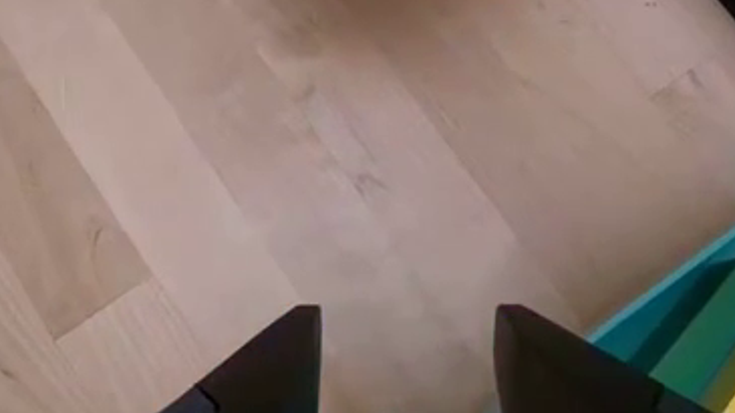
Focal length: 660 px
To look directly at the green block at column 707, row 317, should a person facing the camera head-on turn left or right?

left

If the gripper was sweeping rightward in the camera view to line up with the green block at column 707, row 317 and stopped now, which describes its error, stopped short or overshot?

stopped short

